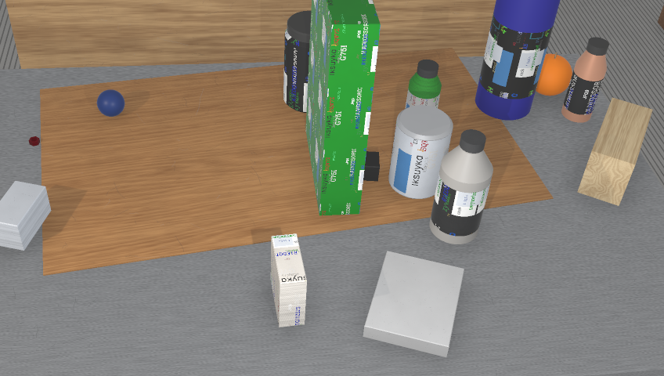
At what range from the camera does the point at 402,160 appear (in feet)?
3.560

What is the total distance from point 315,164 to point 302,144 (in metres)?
0.092

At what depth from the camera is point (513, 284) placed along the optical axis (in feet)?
3.346

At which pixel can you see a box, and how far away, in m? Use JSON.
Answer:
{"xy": [288, 280], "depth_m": 0.902}

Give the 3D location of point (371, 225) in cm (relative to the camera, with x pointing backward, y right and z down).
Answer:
(-108.2, 5.2, 5.0)

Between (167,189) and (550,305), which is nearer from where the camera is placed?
(550,305)

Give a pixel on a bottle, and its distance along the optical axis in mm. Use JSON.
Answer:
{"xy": [461, 190], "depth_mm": 1002}

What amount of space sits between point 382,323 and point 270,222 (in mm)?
222

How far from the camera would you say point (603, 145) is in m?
1.116

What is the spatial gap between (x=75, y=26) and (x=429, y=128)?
2.674 feet

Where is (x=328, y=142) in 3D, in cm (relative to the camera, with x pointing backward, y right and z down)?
(-100.5, -0.4, -5.5)

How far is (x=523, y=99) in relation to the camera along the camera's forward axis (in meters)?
1.247

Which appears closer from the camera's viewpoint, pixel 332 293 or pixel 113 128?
pixel 332 293

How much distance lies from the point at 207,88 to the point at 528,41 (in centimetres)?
49.0

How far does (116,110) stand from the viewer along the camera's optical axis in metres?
1.199

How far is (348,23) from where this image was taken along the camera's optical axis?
0.898 m

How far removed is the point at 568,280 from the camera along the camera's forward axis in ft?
3.380

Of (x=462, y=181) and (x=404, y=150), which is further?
(x=404, y=150)

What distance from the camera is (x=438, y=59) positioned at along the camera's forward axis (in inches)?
54.53
